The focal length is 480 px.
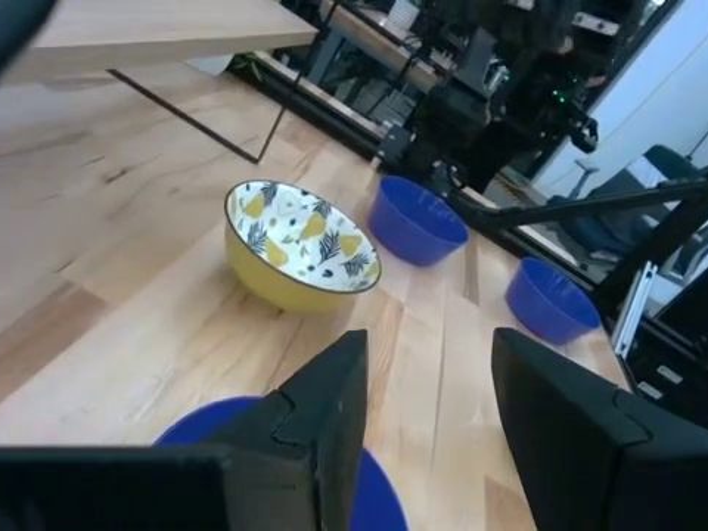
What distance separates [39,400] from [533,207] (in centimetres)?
64.4

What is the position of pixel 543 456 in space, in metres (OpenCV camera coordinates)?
(0.032, 0.032, 0.078)

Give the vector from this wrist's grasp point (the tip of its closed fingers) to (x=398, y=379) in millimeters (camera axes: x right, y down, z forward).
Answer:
(16, 68, 256)

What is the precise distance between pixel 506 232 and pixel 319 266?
1.413ft

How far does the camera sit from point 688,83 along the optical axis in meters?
3.446

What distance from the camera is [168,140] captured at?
0.463m

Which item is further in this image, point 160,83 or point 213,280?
point 160,83

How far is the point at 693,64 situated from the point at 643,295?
149.35 inches

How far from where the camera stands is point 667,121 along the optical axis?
11.751 feet

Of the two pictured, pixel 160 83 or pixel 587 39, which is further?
pixel 160 83

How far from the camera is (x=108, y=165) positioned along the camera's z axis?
387 mm

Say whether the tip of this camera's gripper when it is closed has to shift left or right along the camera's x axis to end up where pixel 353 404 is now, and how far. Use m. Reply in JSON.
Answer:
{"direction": "left", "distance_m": 0.019}

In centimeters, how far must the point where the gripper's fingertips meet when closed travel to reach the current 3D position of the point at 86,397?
20.2

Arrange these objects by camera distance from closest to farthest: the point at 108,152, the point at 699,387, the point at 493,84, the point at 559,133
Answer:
the point at 108,152
the point at 493,84
the point at 699,387
the point at 559,133

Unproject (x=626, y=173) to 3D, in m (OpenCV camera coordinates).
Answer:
(1.727, -0.586, 2.899)

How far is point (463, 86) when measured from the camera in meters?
0.620

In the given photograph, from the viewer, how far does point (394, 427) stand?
0.324 metres

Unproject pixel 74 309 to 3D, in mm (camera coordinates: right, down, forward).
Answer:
(-153, 24, 274)

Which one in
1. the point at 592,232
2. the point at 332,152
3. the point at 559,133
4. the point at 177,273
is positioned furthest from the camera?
the point at 592,232

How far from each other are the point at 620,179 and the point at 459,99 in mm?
2795

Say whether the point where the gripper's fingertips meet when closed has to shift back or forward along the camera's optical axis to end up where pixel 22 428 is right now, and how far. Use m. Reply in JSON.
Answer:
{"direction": "forward", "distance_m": 0.107}

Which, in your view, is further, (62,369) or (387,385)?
(387,385)

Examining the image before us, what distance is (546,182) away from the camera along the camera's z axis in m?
3.824

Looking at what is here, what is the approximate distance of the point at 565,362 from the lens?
8.4 centimetres

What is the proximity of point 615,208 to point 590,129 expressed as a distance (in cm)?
125.7

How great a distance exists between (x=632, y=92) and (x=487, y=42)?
372.9 cm

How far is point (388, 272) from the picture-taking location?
485 mm
